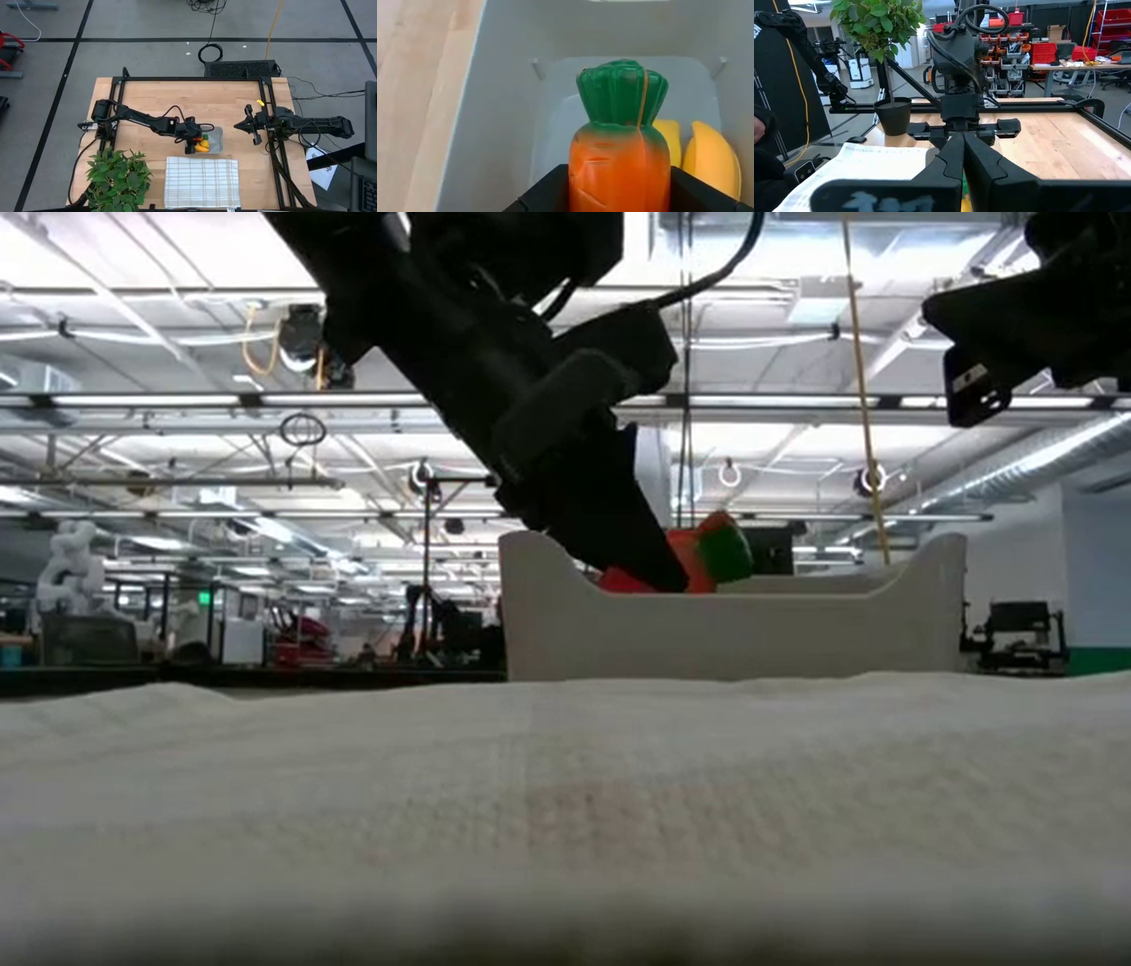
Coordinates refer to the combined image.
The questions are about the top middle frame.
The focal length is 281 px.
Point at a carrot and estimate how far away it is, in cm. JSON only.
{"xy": [620, 201], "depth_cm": 8.5}
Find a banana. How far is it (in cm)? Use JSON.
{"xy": [715, 157], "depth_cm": 14.7}
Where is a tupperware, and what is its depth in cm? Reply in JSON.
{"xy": [499, 77], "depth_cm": 15.1}
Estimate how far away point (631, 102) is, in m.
0.092
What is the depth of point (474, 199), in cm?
12.7
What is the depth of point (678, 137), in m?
0.158
